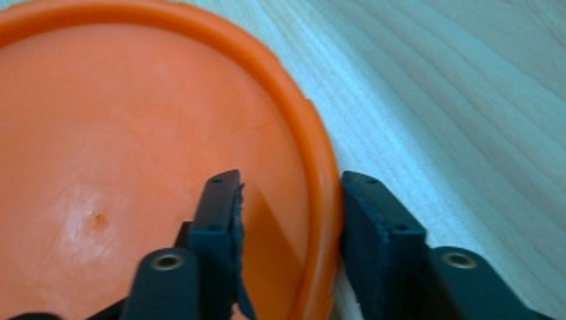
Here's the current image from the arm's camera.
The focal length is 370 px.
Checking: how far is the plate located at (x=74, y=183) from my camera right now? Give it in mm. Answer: 104 millimeters
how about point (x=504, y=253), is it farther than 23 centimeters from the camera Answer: no
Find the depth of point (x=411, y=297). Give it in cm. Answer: 7.0 centimeters
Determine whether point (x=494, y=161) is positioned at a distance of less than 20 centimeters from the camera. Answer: yes
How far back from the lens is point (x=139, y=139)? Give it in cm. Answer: 11.3 centimeters
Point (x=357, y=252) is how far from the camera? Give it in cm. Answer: 8.0 centimeters
